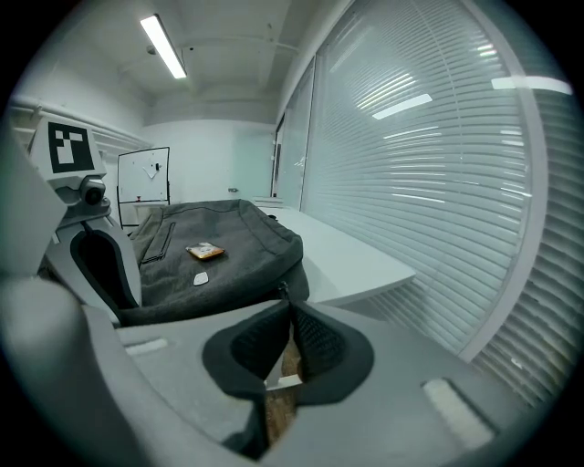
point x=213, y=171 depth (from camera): 101.7 inches
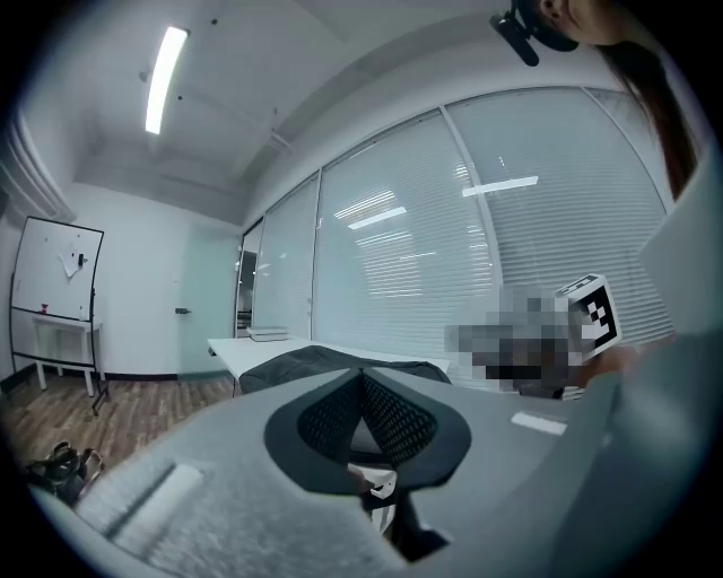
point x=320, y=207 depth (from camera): 52.6 inches
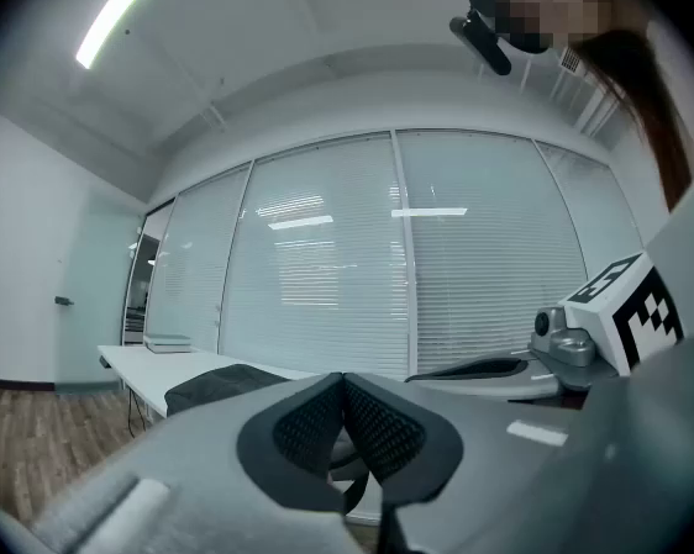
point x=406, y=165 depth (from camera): 41.5 inches
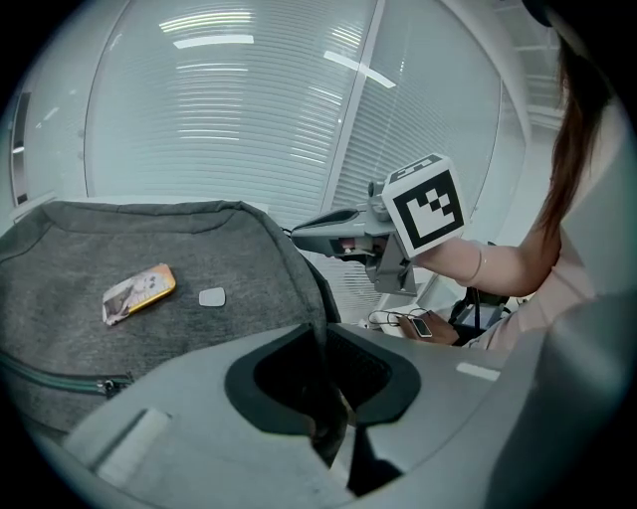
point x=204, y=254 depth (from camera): 5.5 inches
